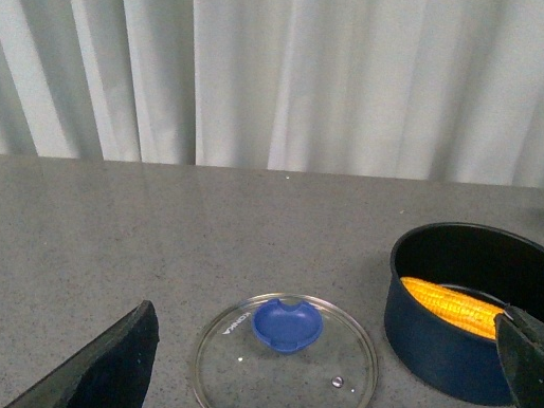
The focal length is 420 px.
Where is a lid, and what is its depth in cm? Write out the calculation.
Pixel: (283, 377)
Endpoints: (193, 370), (377, 370)
Size in the image = 377 - 193 = 184 px
Physical size ≈ 16.5 cm
Distance = focal length × physical size / size in the image = 420 × 16.5 / 184 = 37.7 cm
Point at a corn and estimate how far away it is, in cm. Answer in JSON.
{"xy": [459, 309], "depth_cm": 36.5}
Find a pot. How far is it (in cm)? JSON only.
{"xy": [494, 265], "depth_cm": 44.9}
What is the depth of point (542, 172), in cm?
73.6
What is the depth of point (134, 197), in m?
0.671
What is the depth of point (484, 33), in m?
0.617
